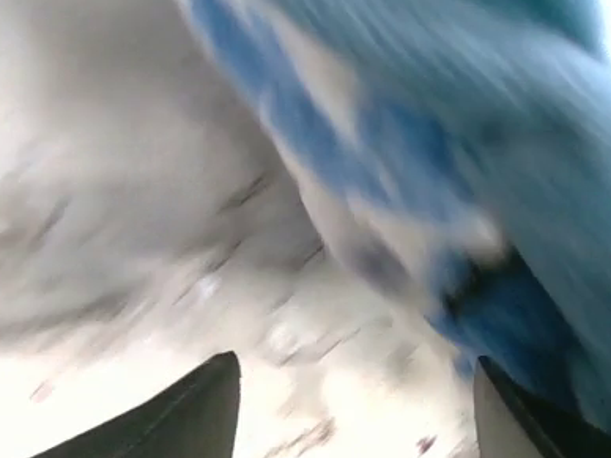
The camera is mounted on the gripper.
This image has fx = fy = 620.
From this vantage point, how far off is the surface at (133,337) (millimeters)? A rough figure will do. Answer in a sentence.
Its depth is about 176 mm.
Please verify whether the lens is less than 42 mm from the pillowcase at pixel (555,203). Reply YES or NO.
NO
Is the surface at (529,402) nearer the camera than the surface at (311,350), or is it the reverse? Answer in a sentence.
The surface at (529,402) is the nearer one.
